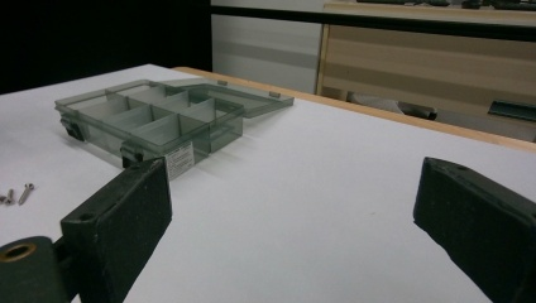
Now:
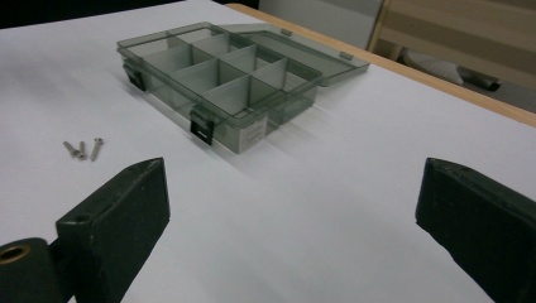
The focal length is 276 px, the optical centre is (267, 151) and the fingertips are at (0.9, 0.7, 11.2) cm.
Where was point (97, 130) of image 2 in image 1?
[29, 178]
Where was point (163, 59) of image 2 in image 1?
[100, 111]
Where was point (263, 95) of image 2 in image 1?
[192, 129]
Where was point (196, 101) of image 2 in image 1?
[125, 138]
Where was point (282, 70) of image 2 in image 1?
[211, 109]
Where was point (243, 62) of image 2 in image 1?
[176, 107]
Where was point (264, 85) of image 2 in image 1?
[192, 120]
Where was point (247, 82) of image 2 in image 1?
[176, 120]
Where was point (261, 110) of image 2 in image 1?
[184, 138]
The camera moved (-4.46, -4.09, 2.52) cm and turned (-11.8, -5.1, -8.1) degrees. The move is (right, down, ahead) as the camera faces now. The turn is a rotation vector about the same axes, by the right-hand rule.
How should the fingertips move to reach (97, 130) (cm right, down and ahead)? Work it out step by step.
Match in image 1: (29, 178)
Lens distortion: small
Without the rotation = (29, 178) rotated by (11.8, 5.1, 8.1) degrees = (69, 91)
Disparity in y = 91 - 130 = -39 px
Pixels from centre = 91 - 151 = -60 px
Depth = (focal length · move down - pixels from centre · move ahead) / disparity = (276 · (-4.09) - (-60) · 2.52) / (-39) = (-1128.84 - (-151.2)) / (-39) = -977.64 / (-39) = 25.1 cm
Right of the camera = (x - centre x) · depth / focal length = (97 - 267) · 25.1 / 276 = -15.5 cm
Down from the camera = (y - centre y) · depth / focal length = (130 - 151) · 25.1 / 276 = -1.9 cm
Offset = (right, down, depth) - fingertips = (-15.5, -1.9, 25.1) - (0.9, 0.7, 11.2) = (-16.4, -2.6, 13.9) cm
Between the fingers? no
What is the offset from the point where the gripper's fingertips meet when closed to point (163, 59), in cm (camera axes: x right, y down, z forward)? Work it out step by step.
Match in image 1: (100, 111)
Lens distortion: small
Without the rotation = (100, 111) rotated by (11.8, 5.1, 8.1) degrees = (134, 32)
Disparity in x = 134 - 163 = -29 px
Pixels from centre = 134 - 267 = -133 px
Depth = (focal length · move right - pixels from centre · move ahead) / disparity = (276 · (-4.46) - (-133) · 2.52) / (-29) = (-1230.96 - (-335.16)) / (-29) = -895.8 / (-29) = 30.9 cm
Right of the camera = (x - centre x) · depth / focal length = (163 - 267) · 30.9 / 276 = -11.6 cm
Down from the camera = (y - centre y) · depth / focal length = (59 - 151) · 30.9 / 276 = -10.3 cm
Offset = (right, down, depth) - fingertips = (-11.6, -10.3, 30.9) - (0.9, 0.7, 11.2) = (-12.5, -11.0, 19.7) cm
Between the fingers? no
